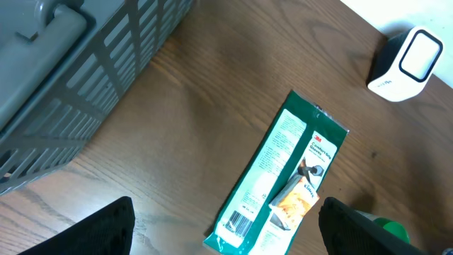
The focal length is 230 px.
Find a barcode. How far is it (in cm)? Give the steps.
Position in the image: (238, 226)
Endpoints: (229, 218), (248, 231)
Span in pixels = √((248 − 229)² + (231 − 218)²) = 23 px
Actual span ≈ 3.7 cm
Depth = focal length × actual span ÷ span in pixels = 230 × 3.7 ÷ 23 = 37.0 cm
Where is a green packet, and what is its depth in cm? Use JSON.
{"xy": [304, 137], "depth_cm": 41.5}
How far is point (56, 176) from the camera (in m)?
0.312
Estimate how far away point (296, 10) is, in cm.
45.7
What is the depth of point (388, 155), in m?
0.480
